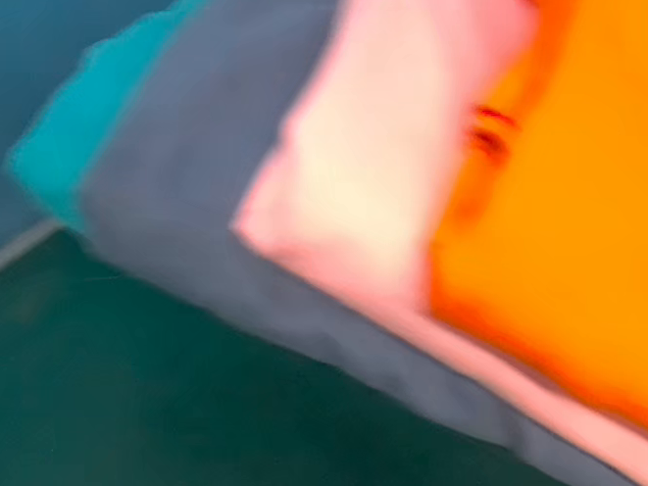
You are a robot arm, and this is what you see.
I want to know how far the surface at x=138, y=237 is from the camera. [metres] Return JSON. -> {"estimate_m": 0.154}
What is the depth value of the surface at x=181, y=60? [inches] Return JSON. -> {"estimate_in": 6.8}
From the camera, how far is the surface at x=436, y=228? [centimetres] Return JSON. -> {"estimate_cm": 13.2}
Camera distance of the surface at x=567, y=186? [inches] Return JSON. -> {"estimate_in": 5.2}
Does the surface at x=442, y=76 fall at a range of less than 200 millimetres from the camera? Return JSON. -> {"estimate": true}
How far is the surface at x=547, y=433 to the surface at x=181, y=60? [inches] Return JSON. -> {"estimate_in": 5.0}
